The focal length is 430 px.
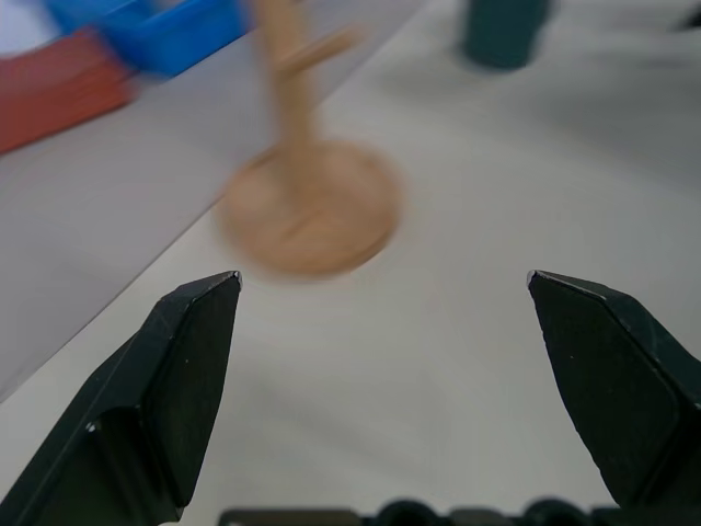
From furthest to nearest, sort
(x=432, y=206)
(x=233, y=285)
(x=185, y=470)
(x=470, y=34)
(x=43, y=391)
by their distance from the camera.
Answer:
(x=470, y=34), (x=432, y=206), (x=43, y=391), (x=233, y=285), (x=185, y=470)

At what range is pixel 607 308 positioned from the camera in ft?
0.25

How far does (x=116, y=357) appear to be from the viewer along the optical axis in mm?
65

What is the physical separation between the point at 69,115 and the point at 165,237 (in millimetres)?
193

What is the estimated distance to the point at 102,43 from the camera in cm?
44.7

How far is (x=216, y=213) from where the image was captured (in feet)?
1.07

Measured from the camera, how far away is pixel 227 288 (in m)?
0.09

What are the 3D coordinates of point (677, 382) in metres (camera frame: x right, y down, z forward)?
(0.047, 0.017, 0.060)

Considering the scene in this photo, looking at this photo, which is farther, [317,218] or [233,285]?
[317,218]

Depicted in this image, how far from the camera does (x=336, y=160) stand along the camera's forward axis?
1.115 feet

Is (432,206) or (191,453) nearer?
(191,453)

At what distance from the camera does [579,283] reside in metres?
0.09

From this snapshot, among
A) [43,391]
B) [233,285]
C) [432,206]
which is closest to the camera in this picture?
[233,285]

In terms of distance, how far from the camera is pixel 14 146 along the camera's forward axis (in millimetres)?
391

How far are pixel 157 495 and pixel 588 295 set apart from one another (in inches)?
3.24

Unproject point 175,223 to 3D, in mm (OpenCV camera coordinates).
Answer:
(-132, -32, 327)

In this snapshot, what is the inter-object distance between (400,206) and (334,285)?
0.272 feet

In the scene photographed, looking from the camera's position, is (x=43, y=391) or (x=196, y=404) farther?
(x=43, y=391)

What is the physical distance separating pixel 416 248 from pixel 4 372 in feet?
0.88

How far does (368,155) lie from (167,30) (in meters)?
0.24

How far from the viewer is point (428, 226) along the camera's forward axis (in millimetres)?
302

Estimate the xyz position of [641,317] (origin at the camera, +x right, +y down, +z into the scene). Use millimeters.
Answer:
(50, 9, 73)
